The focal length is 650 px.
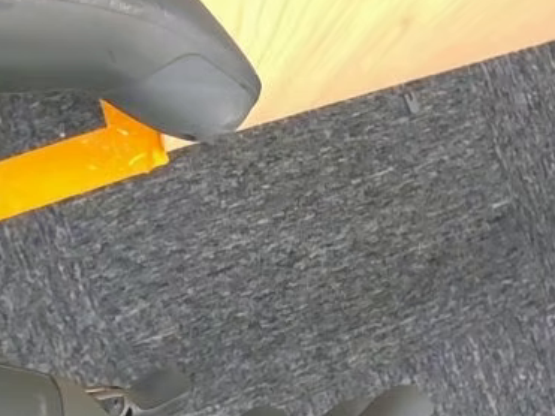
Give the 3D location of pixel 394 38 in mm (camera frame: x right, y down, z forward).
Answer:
(94, -137, 535)

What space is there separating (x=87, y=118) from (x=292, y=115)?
235 mm

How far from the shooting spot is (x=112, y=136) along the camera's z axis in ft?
2.404

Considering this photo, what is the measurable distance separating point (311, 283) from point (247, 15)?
0.442 meters

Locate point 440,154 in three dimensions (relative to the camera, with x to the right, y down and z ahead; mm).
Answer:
(197, -63, 794)

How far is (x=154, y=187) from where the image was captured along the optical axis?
738 millimetres

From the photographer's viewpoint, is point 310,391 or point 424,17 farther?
point 310,391

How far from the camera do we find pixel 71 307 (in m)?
0.715

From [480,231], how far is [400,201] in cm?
10.9

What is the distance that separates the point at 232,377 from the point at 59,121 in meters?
0.352

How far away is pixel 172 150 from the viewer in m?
0.743

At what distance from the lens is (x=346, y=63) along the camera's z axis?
580 mm

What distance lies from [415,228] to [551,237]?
0.581ft

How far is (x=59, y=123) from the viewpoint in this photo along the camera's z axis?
2.370 ft

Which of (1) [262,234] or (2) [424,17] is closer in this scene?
(2) [424,17]

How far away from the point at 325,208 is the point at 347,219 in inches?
1.18

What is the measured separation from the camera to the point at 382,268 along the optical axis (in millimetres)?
774

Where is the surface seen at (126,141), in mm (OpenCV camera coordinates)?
(-172, -75, 735)

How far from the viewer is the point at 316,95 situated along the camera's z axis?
67.6 cm

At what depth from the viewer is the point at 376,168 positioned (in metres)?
0.780

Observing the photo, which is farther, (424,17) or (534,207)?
(534,207)
